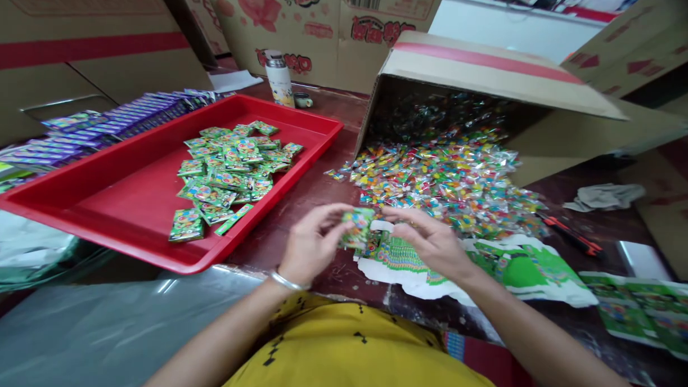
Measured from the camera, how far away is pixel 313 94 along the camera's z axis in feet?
2.475

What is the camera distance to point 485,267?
34.2cm

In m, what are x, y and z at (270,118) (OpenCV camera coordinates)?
(-0.241, -0.334, 0.595)

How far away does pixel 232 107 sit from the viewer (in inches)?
21.08

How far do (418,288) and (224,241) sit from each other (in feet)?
1.135

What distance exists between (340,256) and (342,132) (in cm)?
49.5

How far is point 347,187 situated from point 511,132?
462mm

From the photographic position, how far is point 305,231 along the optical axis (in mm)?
226

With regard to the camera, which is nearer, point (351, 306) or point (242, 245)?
point (351, 306)

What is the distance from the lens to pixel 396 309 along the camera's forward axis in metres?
0.315

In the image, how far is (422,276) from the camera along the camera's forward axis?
0.322 metres

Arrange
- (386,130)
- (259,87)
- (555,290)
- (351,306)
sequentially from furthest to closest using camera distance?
(259,87), (386,130), (555,290), (351,306)

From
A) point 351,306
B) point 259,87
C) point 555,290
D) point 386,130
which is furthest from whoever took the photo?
point 259,87

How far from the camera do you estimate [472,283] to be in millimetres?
213

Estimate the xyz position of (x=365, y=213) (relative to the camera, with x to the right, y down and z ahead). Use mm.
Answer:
(34, 40, 270)

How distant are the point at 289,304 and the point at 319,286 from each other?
0.084 meters

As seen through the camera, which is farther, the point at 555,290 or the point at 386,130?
the point at 386,130

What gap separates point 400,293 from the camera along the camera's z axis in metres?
0.331

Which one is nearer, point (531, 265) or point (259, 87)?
point (531, 265)

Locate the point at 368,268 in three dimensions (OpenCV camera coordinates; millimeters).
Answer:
(48, 193, 345)

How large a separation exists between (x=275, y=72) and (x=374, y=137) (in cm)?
39.1

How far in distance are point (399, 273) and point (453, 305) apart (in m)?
0.126

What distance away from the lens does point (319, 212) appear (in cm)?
24.0
